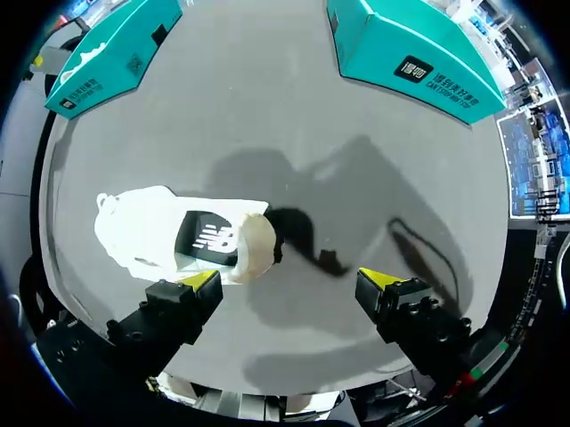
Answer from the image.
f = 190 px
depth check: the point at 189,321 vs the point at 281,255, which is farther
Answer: the point at 281,255
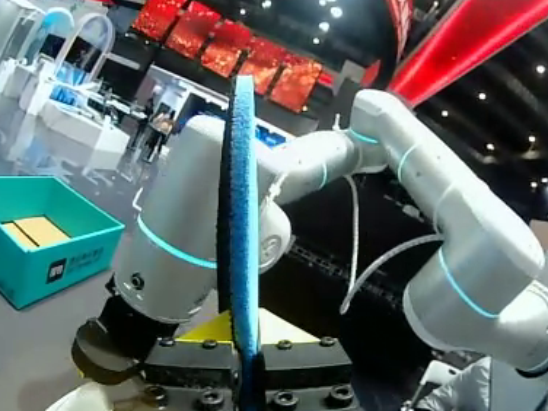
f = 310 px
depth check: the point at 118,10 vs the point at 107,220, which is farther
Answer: the point at 118,10
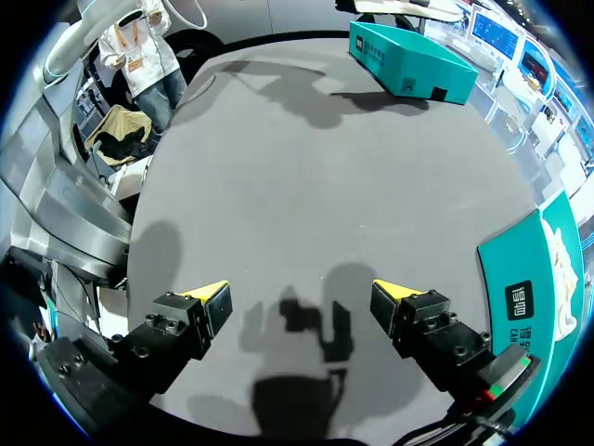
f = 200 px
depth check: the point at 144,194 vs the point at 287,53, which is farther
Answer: the point at 287,53
